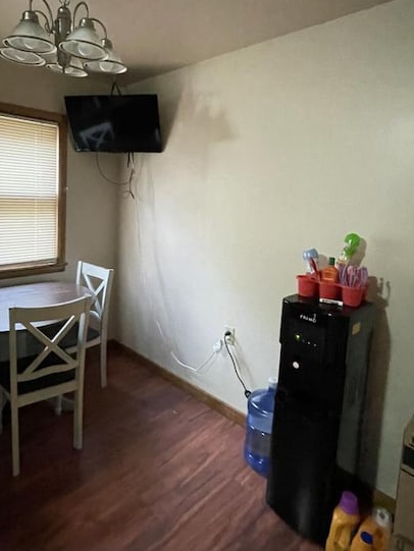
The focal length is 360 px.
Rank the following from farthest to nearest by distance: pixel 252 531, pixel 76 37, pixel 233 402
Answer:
pixel 233 402, pixel 252 531, pixel 76 37

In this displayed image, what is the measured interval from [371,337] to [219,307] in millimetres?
998

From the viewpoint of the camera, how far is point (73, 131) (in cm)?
270

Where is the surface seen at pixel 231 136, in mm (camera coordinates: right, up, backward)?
(159, 914, -2305)

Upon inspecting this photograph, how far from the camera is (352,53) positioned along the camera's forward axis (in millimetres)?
1768

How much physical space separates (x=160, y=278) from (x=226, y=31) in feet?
6.01

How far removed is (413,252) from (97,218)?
241cm

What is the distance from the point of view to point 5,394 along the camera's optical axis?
200 centimetres

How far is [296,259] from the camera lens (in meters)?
2.16

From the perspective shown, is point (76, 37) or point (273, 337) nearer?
point (76, 37)

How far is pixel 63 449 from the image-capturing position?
2176 millimetres

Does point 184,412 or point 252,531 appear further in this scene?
point 184,412

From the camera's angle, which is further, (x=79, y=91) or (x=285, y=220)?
(x=79, y=91)

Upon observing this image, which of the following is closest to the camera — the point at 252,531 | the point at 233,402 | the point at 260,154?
the point at 252,531

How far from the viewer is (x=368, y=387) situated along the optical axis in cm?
196

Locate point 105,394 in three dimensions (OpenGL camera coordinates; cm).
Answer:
(-76, -87, -277)

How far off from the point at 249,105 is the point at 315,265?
1.08 m

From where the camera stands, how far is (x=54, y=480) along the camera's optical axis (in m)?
1.97

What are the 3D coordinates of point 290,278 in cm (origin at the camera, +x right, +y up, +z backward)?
(48, 0, -220)

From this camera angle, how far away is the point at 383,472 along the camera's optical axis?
6.55 ft

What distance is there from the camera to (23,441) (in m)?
2.20

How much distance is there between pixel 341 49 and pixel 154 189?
1.63 metres

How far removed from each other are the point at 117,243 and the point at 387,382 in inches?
93.4
